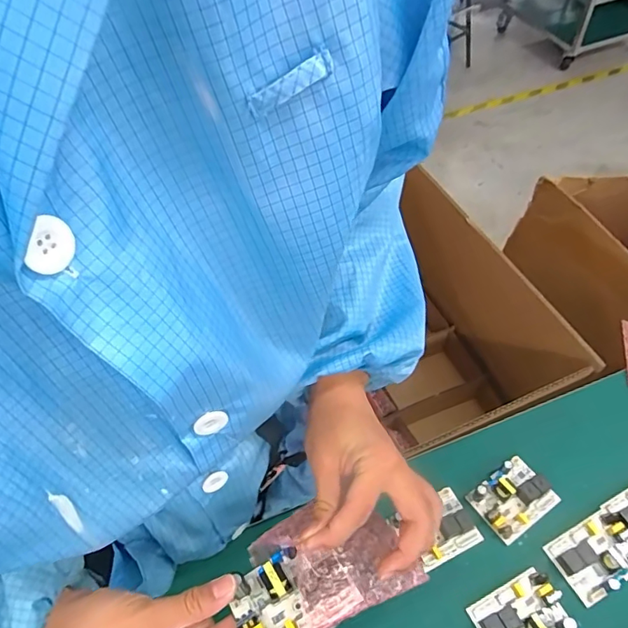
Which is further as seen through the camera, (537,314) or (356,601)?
(537,314)

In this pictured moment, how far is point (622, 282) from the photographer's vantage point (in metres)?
0.851

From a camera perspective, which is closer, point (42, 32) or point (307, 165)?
point (42, 32)

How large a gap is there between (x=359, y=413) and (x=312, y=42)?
0.796ft

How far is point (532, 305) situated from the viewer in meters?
0.698

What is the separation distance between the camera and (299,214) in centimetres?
23.7

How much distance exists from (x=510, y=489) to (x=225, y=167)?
432mm

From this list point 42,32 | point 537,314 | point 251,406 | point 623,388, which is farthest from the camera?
point 537,314

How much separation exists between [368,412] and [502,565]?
0.247 meters

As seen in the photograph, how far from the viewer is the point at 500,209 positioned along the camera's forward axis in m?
2.044

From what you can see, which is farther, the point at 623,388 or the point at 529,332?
the point at 529,332

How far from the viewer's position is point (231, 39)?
188mm

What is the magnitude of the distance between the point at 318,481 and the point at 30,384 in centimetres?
19.9

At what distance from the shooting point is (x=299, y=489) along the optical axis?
1.488 feet

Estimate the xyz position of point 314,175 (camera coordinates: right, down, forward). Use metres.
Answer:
(0.001, -0.060, 0.227)

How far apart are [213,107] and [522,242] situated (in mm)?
946

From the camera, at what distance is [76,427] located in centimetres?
23.8

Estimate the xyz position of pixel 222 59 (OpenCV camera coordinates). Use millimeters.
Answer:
(-33, -91, 191)

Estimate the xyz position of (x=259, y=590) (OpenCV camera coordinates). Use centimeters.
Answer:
(-3.8, 19.8, 33.2)

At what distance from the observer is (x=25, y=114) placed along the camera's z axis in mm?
148

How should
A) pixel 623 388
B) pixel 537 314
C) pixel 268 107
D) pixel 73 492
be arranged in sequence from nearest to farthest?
pixel 268 107 → pixel 73 492 → pixel 623 388 → pixel 537 314

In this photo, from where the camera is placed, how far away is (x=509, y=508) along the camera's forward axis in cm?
48.6

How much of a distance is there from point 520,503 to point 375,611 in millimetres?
187
